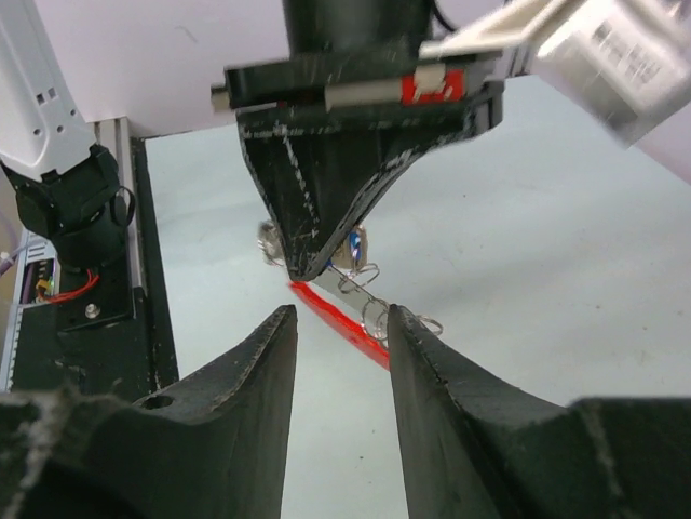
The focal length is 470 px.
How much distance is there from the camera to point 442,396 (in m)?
0.08

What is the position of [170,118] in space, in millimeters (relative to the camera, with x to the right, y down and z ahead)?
(-287, -230, 756)

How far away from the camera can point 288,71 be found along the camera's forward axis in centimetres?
16.0

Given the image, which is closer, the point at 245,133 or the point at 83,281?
the point at 245,133

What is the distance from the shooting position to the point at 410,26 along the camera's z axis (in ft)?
0.49

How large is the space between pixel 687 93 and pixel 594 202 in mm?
553

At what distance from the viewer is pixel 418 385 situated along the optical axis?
8.5 centimetres

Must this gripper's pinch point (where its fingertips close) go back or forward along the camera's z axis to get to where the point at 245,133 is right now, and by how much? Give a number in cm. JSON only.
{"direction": "forward", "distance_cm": 4.1}

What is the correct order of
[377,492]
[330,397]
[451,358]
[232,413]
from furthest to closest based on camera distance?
[330,397]
[377,492]
[451,358]
[232,413]

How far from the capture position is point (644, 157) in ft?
2.24

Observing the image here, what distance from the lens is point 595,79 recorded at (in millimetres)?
123

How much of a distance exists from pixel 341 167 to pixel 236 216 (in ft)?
1.33

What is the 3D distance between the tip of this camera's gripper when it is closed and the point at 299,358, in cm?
30.4

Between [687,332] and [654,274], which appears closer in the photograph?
[687,332]

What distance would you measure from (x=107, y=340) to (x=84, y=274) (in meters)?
0.09

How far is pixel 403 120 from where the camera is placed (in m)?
0.15

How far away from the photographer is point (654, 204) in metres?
0.61

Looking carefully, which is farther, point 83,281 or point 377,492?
point 83,281

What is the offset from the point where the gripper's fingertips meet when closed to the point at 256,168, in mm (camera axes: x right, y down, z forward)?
(-38, -57, 52)

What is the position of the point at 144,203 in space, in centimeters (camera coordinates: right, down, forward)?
(-26.1, -7.2, 60.0)

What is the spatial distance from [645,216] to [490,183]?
19.7 cm

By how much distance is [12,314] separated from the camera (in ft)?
1.52

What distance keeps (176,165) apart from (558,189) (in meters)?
0.53

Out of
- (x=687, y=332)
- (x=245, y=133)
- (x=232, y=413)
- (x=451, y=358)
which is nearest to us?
(x=232, y=413)

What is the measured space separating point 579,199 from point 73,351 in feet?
2.02

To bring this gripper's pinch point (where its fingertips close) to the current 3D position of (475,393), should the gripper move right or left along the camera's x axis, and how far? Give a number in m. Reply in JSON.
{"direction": "right", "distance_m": 0.023}

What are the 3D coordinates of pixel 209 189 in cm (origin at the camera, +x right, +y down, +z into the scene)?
(-17.9, -9.2, 61.2)
